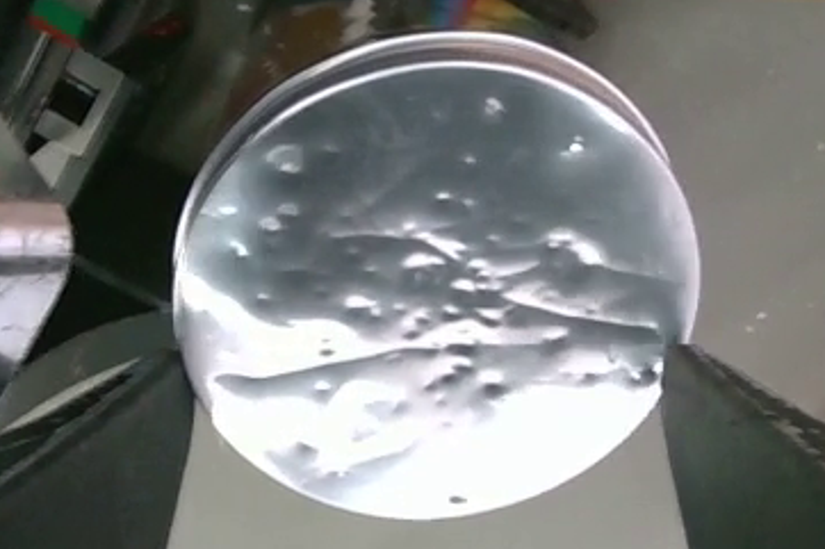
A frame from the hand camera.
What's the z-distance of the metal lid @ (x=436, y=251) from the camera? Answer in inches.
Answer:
5.5 in
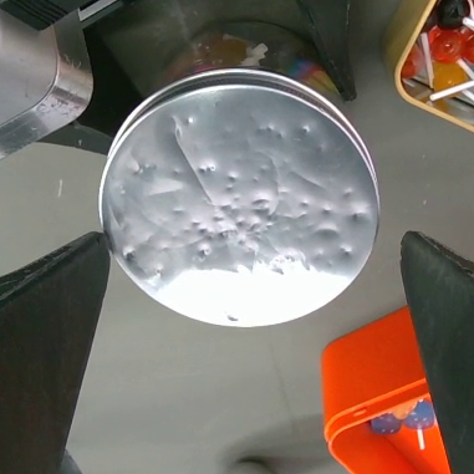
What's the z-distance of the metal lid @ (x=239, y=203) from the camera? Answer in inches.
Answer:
5.7 in
